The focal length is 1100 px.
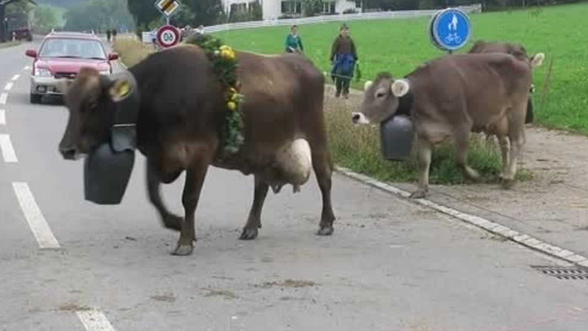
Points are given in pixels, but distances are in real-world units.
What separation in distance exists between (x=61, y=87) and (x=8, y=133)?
10.2 m

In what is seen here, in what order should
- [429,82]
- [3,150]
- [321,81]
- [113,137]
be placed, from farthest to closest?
[3,150] > [429,82] > [321,81] > [113,137]

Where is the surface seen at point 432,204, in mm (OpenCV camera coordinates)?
(1437, 411, 11501)

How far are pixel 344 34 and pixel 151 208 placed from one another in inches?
652

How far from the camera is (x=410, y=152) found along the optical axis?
36.8 feet

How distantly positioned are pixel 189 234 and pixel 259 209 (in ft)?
3.24

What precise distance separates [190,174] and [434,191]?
4.52m

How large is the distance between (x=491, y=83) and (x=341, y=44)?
15256mm

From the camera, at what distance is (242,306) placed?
278 inches

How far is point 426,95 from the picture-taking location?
11.7 m

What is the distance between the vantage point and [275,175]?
9.56 meters

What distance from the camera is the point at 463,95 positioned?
11.8 meters

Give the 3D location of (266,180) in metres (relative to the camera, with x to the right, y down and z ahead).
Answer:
(-0.24, 0.13, 9.60)

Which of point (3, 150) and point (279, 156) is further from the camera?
point (3, 150)

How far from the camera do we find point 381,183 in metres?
13.1

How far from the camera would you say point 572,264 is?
8712mm

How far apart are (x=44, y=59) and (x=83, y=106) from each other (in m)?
18.8

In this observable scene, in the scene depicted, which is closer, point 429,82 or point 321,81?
point 321,81

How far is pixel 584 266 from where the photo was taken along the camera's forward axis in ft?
28.4

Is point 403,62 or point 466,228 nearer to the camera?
point 466,228

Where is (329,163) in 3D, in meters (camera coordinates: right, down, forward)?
(0.32, -0.02, 9.98)

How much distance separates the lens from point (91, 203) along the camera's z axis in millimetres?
11195

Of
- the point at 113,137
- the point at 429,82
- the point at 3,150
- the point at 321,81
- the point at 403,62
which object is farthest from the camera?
the point at 403,62
